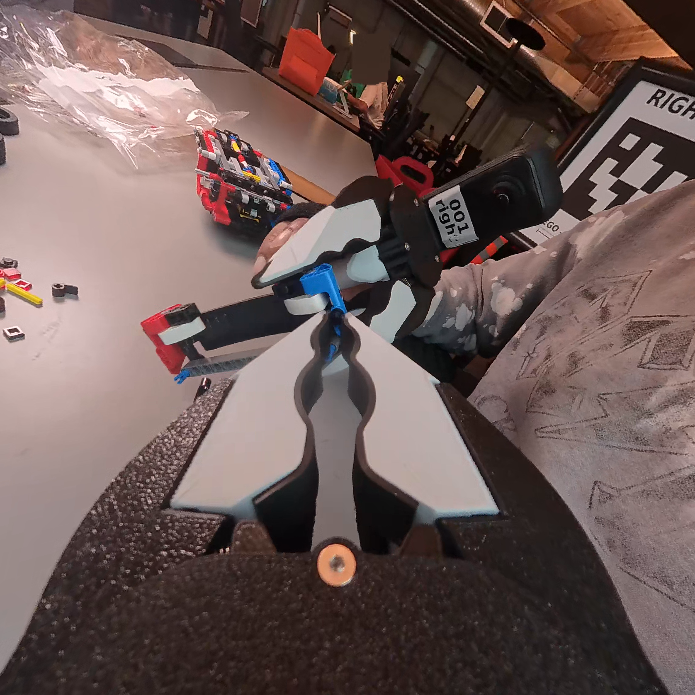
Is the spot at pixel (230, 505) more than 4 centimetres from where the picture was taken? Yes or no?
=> yes
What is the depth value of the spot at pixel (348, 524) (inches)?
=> 9.2 inches
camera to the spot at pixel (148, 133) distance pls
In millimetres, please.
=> 420 millimetres
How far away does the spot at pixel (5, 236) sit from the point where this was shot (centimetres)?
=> 25.7 centimetres
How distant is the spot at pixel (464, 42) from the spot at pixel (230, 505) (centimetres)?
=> 692.5 centimetres
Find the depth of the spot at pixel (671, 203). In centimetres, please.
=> 28.9 centimetres
